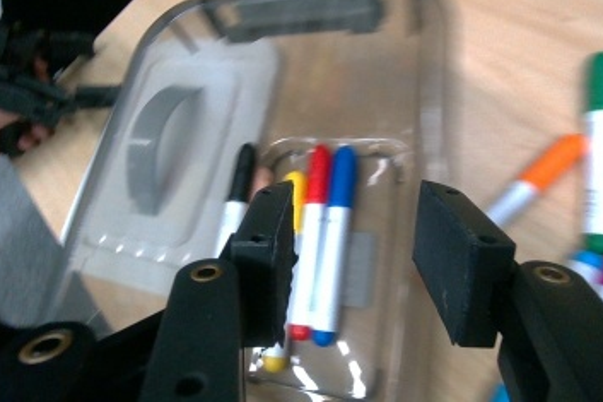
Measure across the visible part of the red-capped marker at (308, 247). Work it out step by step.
Real size: about 13.6 cm
Opposite edges: (296, 339), (322, 146)
Size in pixels = sqrt((322 - 296)^2 + (339 - 146)^2) = 195 px
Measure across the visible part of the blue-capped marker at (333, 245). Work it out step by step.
Real size: about 13.8 cm
Opposite edges: (321, 346), (346, 146)
Size in pixels = sqrt((346 - 321)^2 + (346 - 146)^2) = 202 px
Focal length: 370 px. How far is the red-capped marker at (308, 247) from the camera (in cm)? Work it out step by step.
Depth = focal length * real size / size in pixels = 370 * 13.6 / 195 = 25.8 cm
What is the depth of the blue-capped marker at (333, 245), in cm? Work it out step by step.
Depth = focal length * real size / size in pixels = 370 * 13.8 / 202 = 25.3 cm
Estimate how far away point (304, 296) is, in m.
0.244
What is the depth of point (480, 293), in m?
0.074
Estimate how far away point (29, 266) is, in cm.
123.6
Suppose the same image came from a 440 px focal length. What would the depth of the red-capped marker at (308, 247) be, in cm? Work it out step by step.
Depth = focal length * real size / size in pixels = 440 * 13.6 / 195 = 30.7 cm
